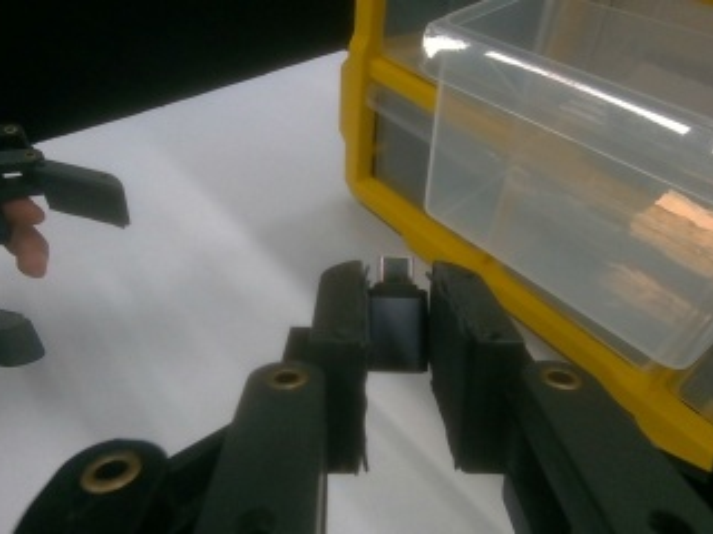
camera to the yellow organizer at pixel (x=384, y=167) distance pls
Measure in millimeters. Approx. 371 millimeters.
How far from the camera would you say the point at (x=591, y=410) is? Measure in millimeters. Approx. 64 millimeters.
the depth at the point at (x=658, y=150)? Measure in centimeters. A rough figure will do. Approx. 11 centimeters.
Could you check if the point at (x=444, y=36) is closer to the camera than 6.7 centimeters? No.
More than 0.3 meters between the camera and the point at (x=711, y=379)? No.
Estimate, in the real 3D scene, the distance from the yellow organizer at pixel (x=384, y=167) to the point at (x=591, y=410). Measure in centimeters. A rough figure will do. Approx. 32 centimeters.
